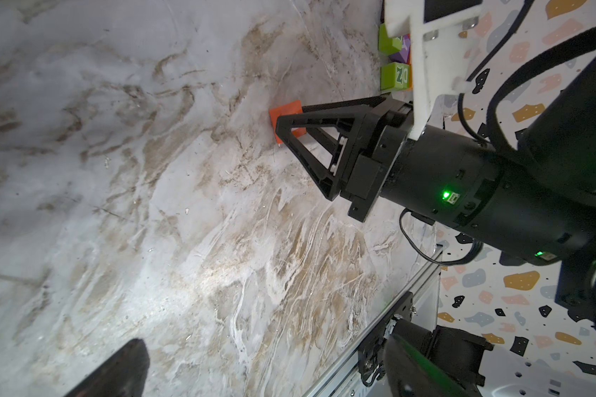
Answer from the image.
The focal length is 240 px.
From the hand's current position, the block @ (395, 72) is to the right.
The camera depth at the block @ (395, 72) is 32 cm.
